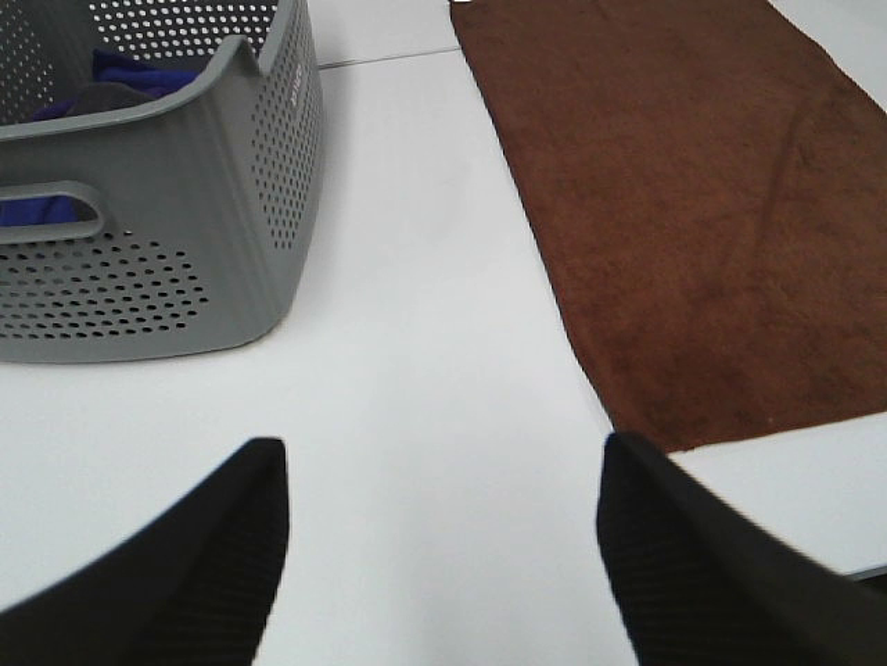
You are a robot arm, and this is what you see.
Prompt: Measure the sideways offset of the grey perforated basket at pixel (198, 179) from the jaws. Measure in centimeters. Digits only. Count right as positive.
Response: -12.1

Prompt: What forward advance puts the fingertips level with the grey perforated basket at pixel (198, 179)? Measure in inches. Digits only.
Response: 10.0

